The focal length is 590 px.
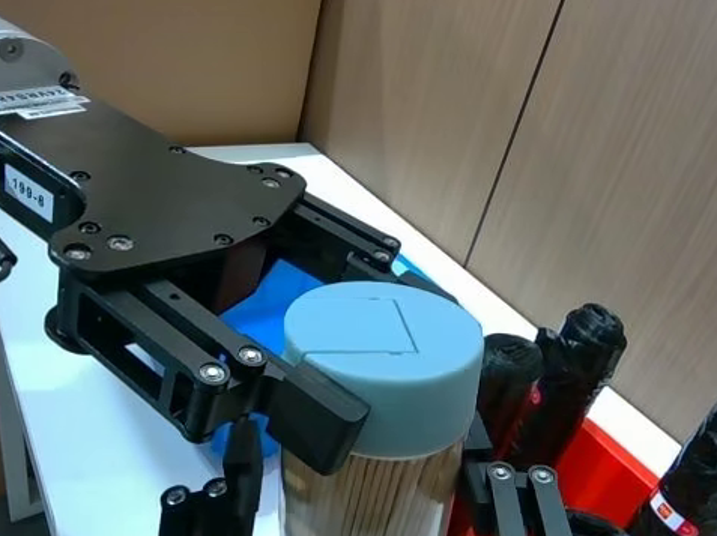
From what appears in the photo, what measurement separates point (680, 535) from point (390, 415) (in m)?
0.316

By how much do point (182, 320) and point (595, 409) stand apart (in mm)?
533

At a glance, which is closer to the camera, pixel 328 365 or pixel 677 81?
pixel 328 365

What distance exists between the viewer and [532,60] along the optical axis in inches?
23.92

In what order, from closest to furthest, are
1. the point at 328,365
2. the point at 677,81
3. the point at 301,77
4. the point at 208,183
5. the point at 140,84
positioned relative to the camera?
1. the point at 328,365
2. the point at 208,183
3. the point at 677,81
4. the point at 140,84
5. the point at 301,77

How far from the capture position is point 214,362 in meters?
0.122

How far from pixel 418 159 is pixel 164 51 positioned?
36.1 cm

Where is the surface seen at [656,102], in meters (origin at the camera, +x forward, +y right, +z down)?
(0.518, 0.260, -0.145)

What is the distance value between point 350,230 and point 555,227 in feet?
1.592

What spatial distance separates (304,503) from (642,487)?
34.6cm

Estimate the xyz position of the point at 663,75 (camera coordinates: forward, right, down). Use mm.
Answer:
(509, 263, -166)

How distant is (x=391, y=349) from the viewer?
126mm

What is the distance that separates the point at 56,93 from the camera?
19.2 centimetres

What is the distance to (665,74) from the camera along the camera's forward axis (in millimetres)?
508

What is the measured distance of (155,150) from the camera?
0.584ft

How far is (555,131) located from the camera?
601 millimetres

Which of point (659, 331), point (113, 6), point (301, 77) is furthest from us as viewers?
point (301, 77)

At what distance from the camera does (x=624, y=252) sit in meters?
0.565

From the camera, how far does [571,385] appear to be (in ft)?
1.292

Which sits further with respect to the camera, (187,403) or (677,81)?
(677,81)

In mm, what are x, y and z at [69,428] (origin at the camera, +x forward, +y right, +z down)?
(421, -207, 116)

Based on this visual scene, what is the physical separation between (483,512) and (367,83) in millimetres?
746
